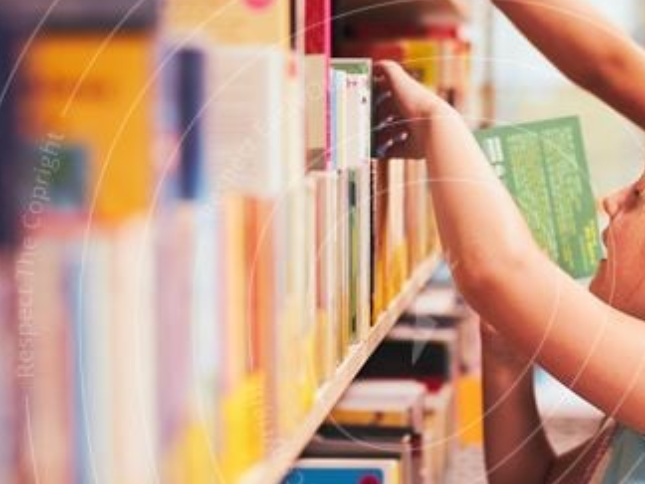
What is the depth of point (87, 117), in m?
0.910
